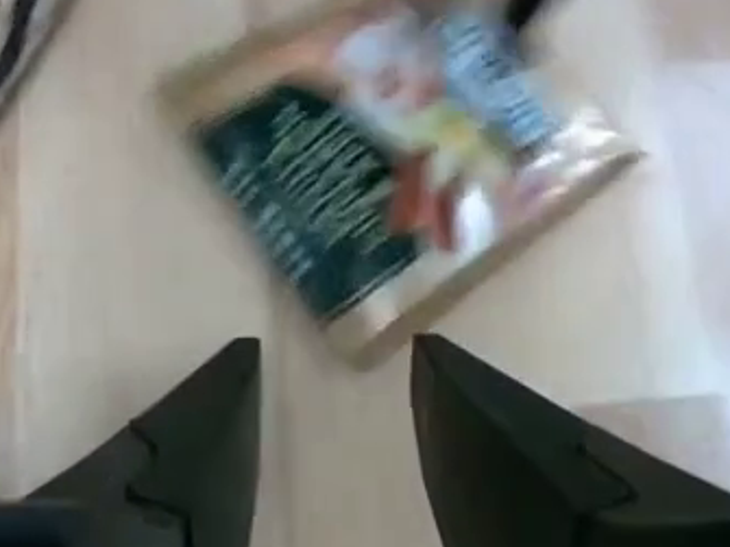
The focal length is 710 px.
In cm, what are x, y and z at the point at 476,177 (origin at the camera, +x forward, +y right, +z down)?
(14.3, 2.1, -1.9)

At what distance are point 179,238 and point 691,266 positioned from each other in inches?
4.11

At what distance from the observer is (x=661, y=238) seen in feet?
0.503

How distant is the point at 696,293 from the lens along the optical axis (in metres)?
0.153

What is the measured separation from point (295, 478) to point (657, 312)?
0.263 ft

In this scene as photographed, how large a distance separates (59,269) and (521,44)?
106mm

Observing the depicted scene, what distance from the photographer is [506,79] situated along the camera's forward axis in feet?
0.496

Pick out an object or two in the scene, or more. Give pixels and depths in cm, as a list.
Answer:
- green-and-white tea sachet (415,160): 13.9 cm

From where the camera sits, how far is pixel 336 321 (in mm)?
126

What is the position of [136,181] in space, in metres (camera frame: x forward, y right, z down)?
(0.121, -0.041, -0.016)

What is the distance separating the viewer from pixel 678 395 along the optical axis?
14.5cm

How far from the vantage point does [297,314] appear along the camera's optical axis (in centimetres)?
12.4

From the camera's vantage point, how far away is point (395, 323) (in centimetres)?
13.0

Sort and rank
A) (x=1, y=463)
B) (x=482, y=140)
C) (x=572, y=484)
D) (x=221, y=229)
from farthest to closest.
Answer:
1. (x=482, y=140)
2. (x=221, y=229)
3. (x=1, y=463)
4. (x=572, y=484)

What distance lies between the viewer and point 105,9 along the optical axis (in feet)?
0.415

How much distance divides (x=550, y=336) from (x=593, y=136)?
45 millimetres

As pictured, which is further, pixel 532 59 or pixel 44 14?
pixel 532 59

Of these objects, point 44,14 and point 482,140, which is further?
point 482,140
